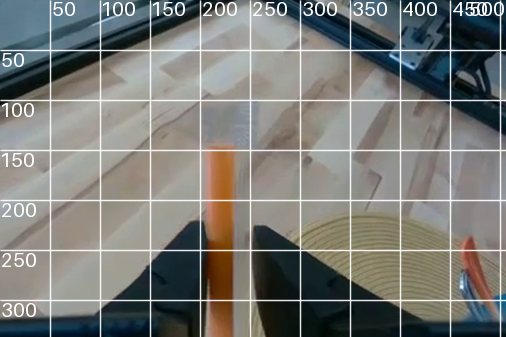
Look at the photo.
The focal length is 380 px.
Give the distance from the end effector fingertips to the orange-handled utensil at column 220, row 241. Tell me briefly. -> About 15 millimetres from the orange-handled utensil at column 220, row 241.
